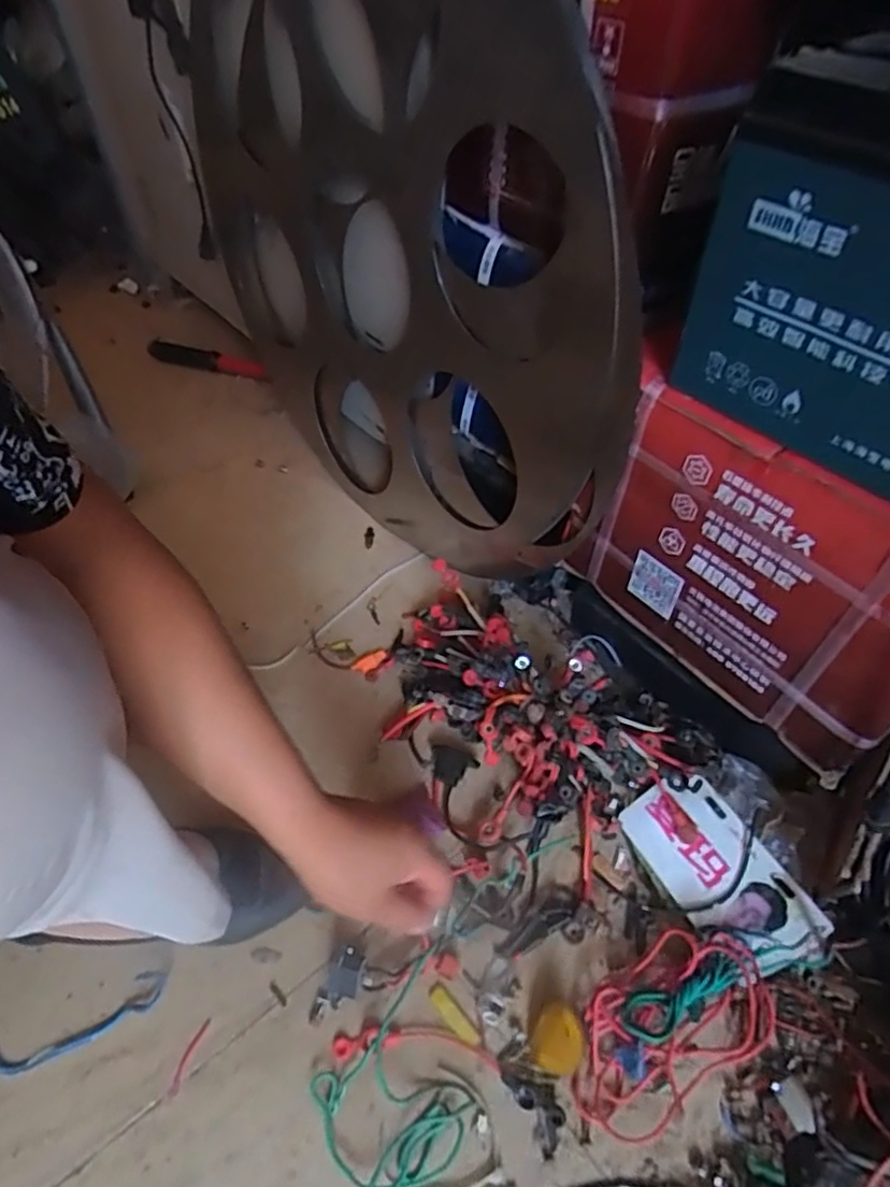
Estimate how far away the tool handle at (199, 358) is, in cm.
106.4
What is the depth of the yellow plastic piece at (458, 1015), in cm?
50.4
